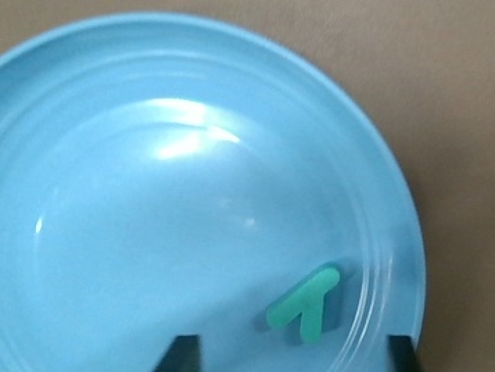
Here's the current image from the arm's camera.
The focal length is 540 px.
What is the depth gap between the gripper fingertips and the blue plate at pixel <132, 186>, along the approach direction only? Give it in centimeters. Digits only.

5.1

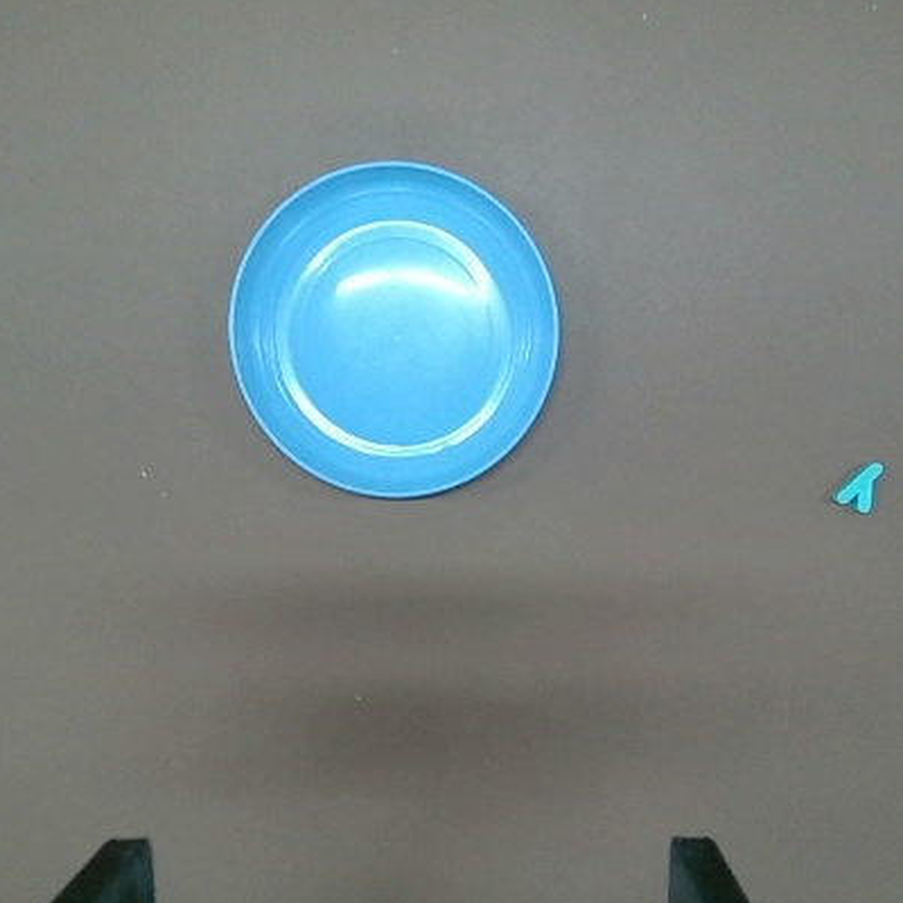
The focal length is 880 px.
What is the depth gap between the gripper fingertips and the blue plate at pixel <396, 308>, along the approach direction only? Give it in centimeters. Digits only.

38.8

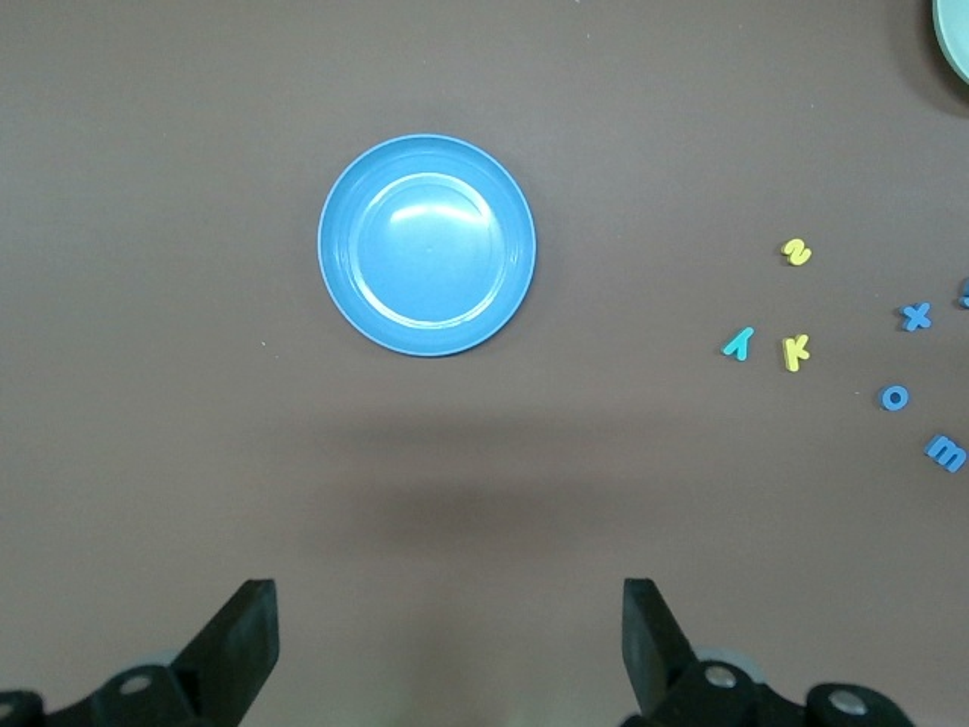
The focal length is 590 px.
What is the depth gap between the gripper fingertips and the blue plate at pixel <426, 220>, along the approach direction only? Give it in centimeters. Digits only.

39.4

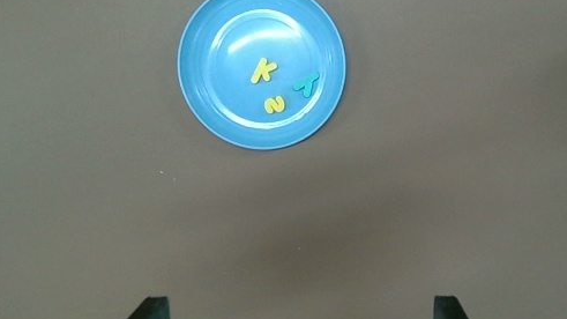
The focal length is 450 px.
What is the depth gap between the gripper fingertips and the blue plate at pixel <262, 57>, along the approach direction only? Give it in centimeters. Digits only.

39.0

